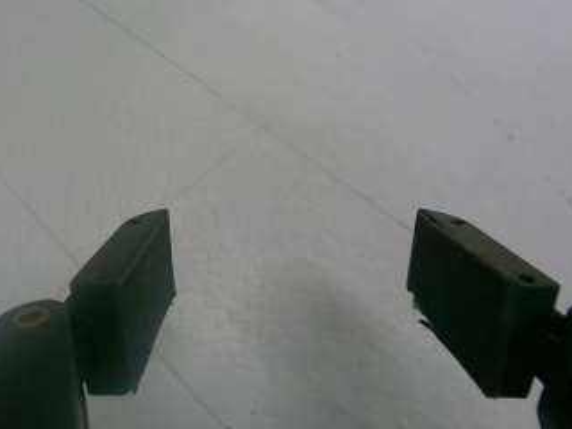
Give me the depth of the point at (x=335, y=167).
16.2 cm.
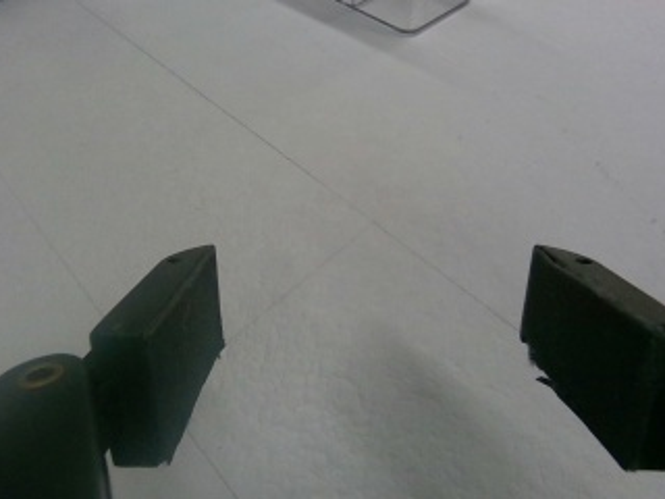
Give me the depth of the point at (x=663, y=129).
19.6 cm.
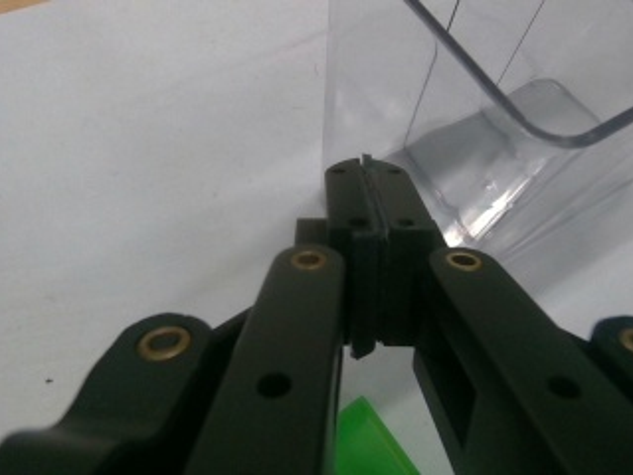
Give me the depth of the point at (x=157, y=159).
17.1 cm.
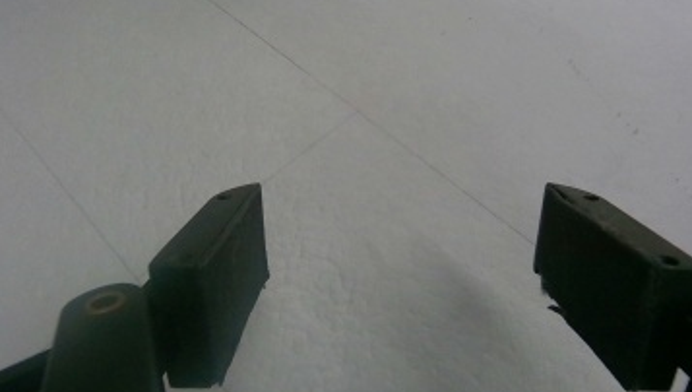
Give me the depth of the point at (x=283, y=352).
11.6 cm.
